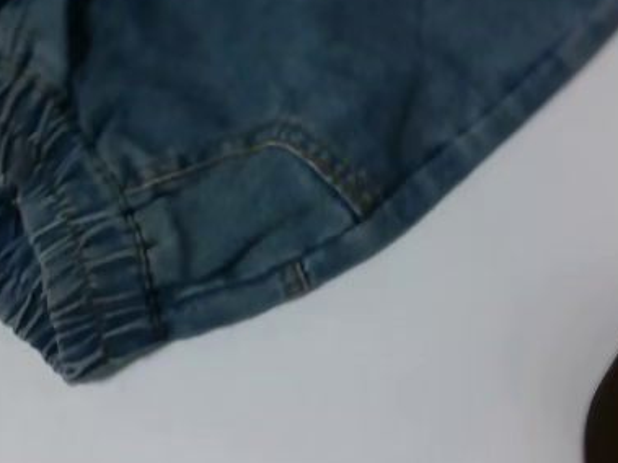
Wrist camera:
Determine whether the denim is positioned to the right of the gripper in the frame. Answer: No.
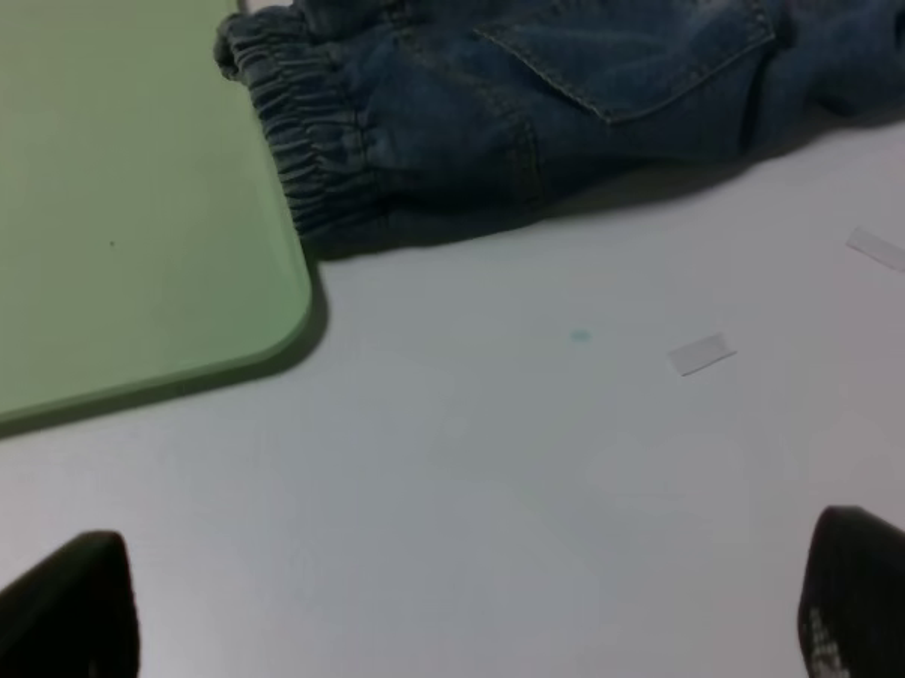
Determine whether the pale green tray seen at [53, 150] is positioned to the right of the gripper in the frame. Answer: No.
